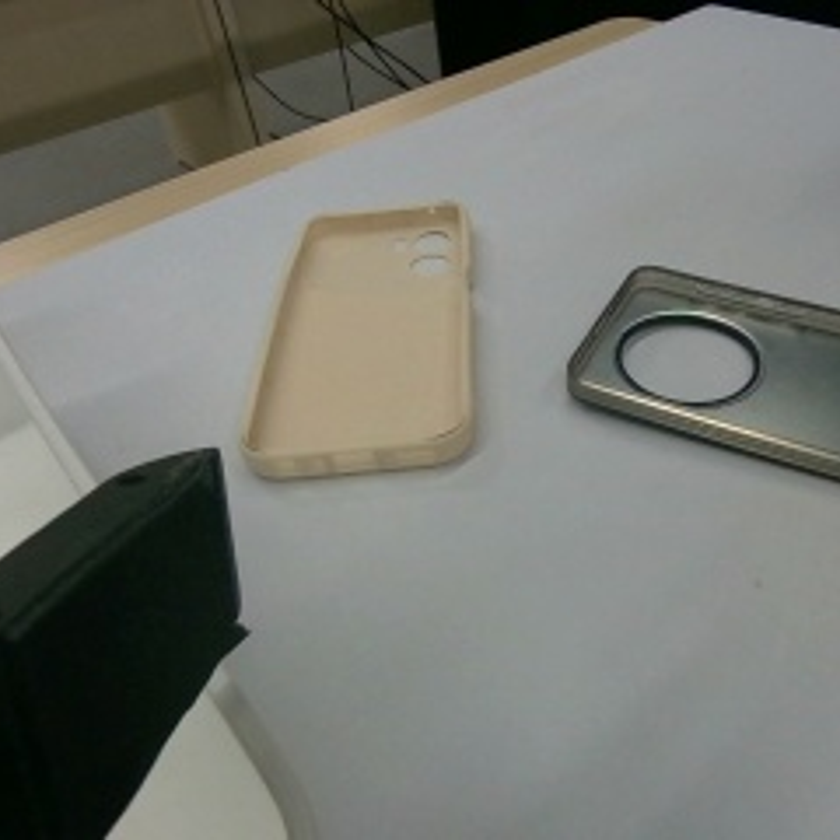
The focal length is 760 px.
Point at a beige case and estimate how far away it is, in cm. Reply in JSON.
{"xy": [358, 397], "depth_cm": 28.3}
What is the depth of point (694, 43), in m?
0.560
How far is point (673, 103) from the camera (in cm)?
47.8
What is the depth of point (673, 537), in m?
0.229
